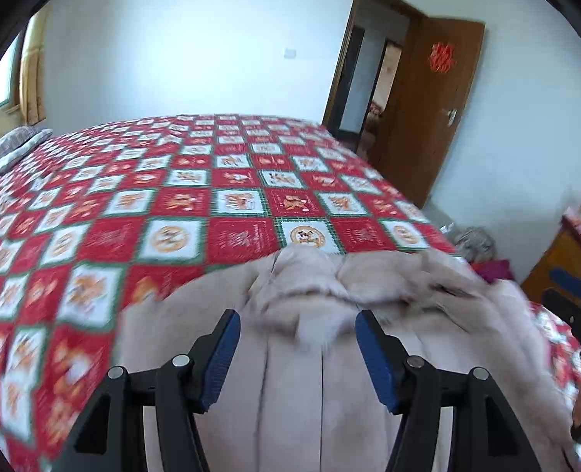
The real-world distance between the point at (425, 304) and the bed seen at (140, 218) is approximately 15 inches.
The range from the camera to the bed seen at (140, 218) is 12 inches.
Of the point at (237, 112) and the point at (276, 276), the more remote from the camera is the point at (237, 112).
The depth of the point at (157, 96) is 56 inches.
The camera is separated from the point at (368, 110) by 140 inches.
